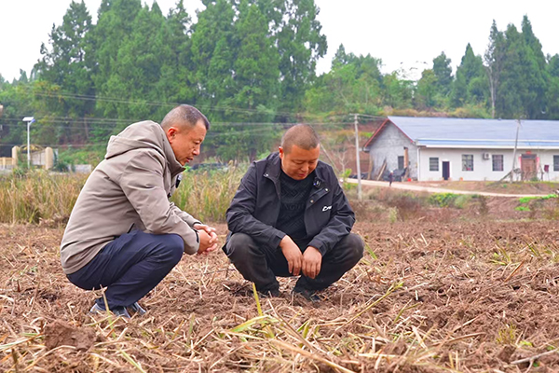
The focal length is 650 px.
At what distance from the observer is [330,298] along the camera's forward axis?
150 inches

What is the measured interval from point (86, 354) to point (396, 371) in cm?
110

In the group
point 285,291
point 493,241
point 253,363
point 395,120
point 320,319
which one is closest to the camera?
point 253,363

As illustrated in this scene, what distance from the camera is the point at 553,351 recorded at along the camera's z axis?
222 centimetres

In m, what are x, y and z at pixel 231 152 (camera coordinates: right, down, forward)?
(-3.04, -2.16, 41.12)

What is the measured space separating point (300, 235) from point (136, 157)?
1213mm

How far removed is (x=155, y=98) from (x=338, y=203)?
1570 inches

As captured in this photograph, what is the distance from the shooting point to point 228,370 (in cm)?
225

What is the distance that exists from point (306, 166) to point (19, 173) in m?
10.2

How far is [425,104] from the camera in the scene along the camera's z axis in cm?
5850

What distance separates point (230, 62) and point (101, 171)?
139 ft

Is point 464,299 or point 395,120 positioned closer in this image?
point 464,299

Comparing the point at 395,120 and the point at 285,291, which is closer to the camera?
the point at 285,291

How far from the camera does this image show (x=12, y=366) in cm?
225

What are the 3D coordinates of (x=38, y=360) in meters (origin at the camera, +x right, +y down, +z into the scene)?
(-0.85, 0.61, 2.29)

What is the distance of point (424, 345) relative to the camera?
7.92 feet

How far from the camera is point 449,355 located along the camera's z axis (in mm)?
2199

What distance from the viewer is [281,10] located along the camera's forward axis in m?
50.1

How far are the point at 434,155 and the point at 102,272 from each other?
34960mm

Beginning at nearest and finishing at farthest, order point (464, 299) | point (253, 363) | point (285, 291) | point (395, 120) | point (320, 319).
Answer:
point (253, 363), point (320, 319), point (464, 299), point (285, 291), point (395, 120)

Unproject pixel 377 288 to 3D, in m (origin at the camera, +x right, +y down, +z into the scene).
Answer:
(0.61, 0.64, 4.05)

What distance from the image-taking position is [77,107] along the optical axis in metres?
46.2

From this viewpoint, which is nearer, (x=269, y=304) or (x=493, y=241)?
(x=269, y=304)
